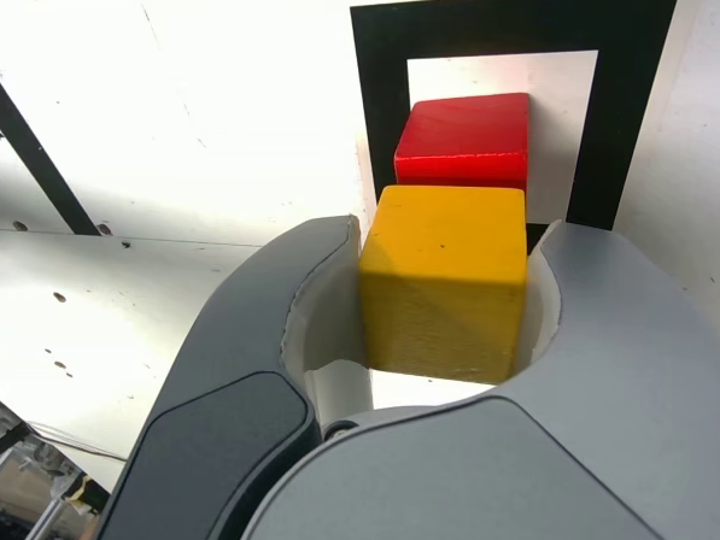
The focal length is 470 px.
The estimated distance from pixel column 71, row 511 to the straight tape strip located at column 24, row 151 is 3971mm.
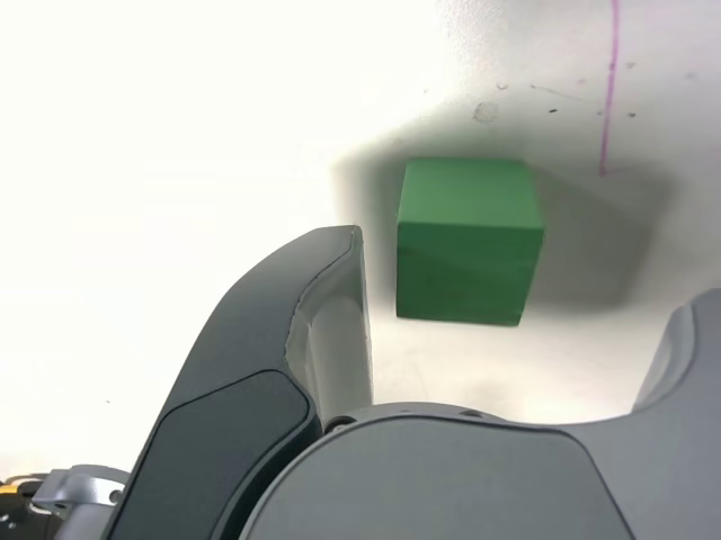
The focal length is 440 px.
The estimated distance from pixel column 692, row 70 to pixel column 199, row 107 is 150mm.
